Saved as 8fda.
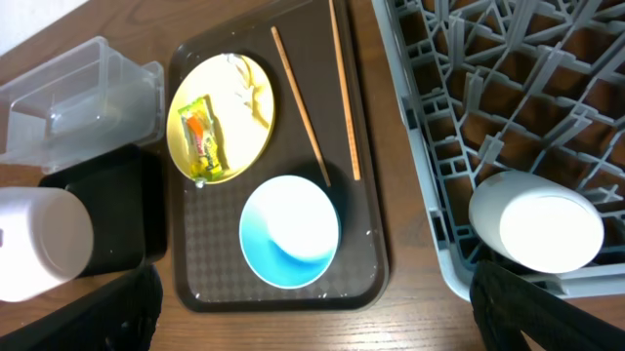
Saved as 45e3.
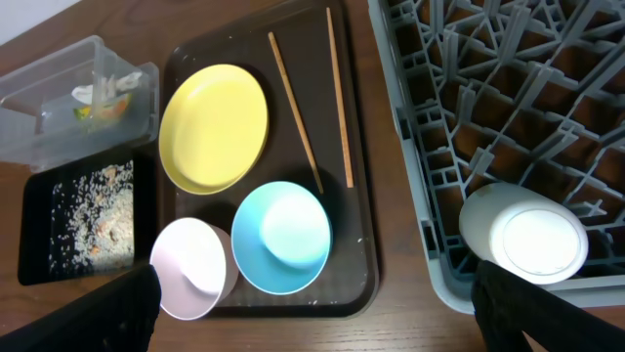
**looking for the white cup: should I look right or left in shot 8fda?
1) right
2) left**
1

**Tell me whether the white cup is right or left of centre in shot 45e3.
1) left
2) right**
1

